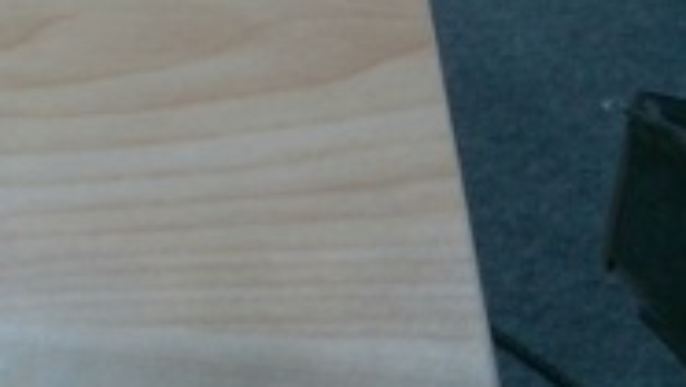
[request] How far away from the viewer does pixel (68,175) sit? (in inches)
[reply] That's 6.3 in.
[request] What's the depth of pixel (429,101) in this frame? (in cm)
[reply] 18.2 cm from the camera.
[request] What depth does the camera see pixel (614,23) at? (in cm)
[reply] 123.6 cm or so.
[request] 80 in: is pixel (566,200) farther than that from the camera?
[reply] No
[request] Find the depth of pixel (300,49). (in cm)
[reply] About 19.1 cm from the camera.
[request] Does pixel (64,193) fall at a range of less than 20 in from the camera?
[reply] Yes
